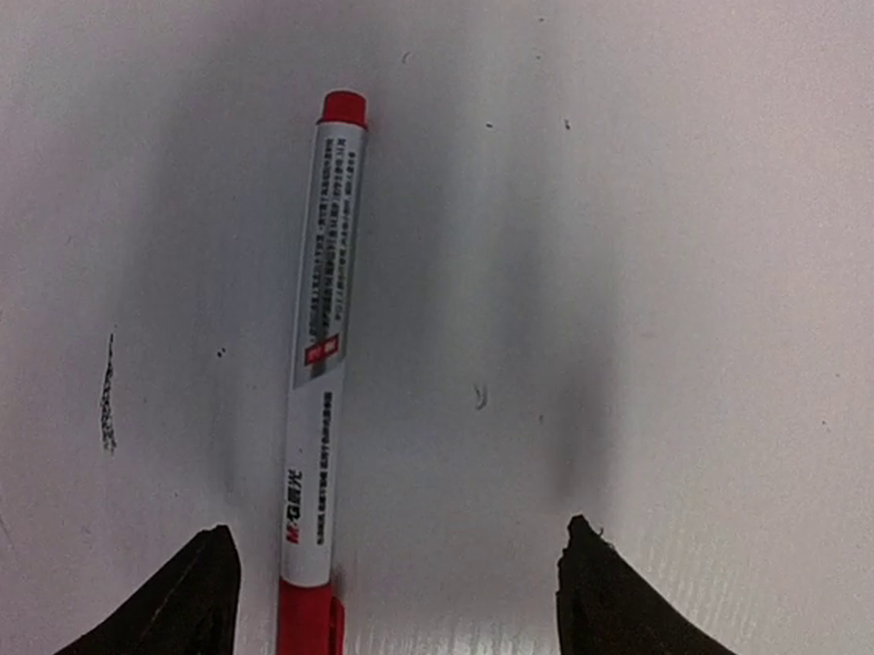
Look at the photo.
Estimate how much forward motion is left before the fingertips draw level with the small red cap at pixel (343, 107).
About 47 mm
In which lateral direction, left or right, does the small red cap at pixel (343, 107) sit relative to the gripper?
Left
Could you work out the full three-part move from my fingertips to the marker at pixel (312, 616)?
19 mm to the left; 16 mm down; 6 mm back
